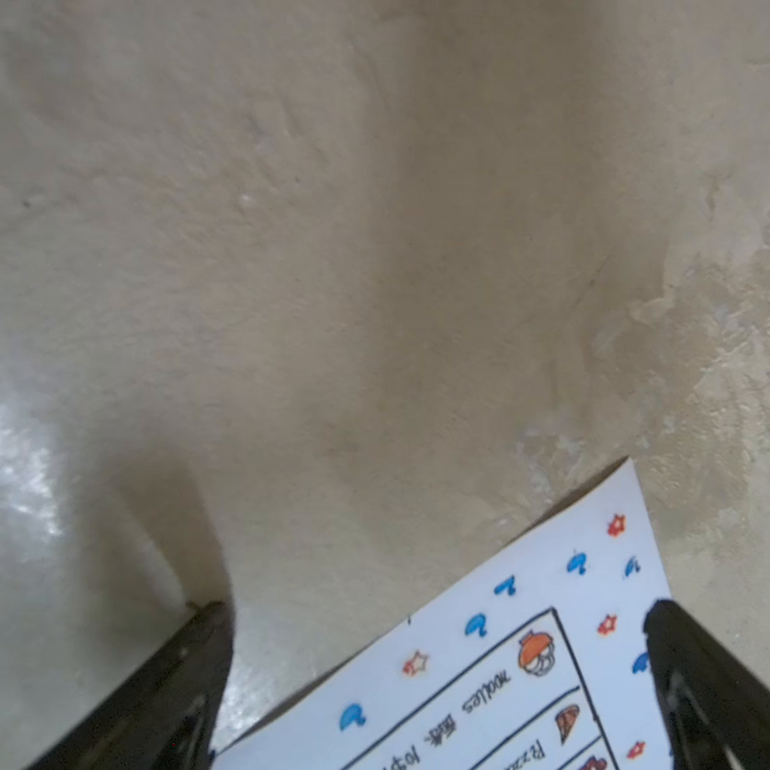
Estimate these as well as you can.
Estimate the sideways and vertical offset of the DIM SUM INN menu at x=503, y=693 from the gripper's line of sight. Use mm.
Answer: right 15 millimetres; down 45 millimetres
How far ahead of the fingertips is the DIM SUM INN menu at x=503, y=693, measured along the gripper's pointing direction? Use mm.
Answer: 14 millimetres
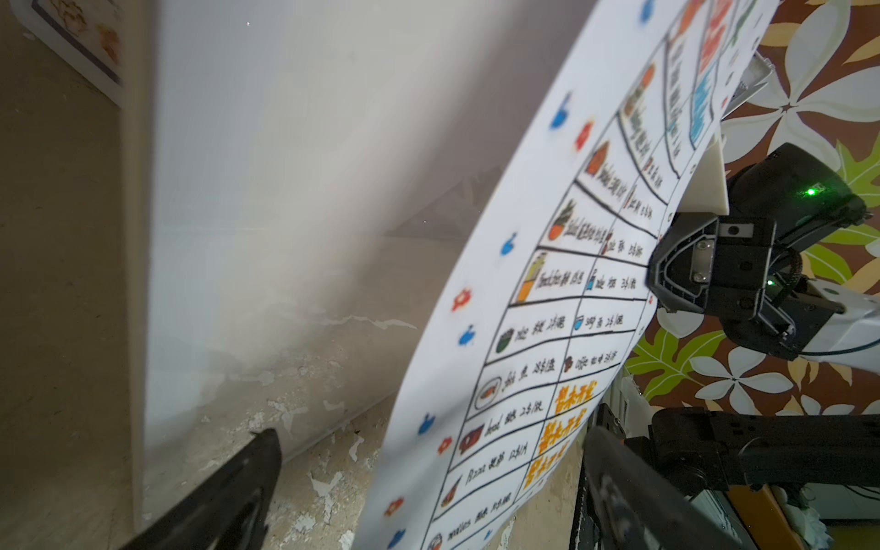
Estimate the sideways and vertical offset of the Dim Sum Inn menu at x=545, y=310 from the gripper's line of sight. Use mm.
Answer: right 36 millimetres; up 31 millimetres
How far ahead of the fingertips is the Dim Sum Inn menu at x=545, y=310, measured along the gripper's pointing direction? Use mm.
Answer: 24 millimetres
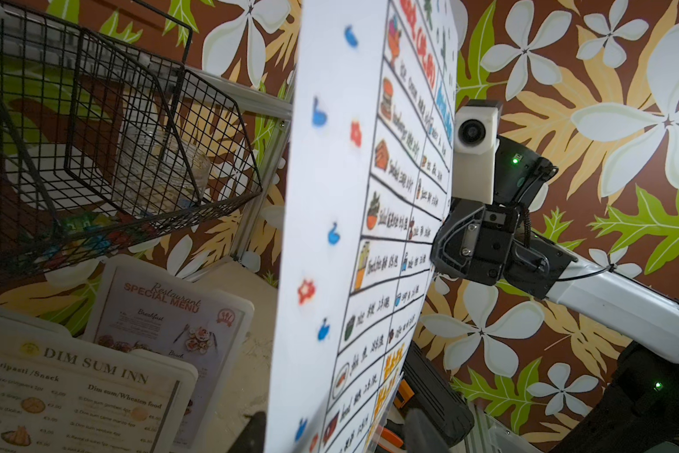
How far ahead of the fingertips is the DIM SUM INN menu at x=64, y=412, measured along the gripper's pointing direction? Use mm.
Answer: 105 millimetres
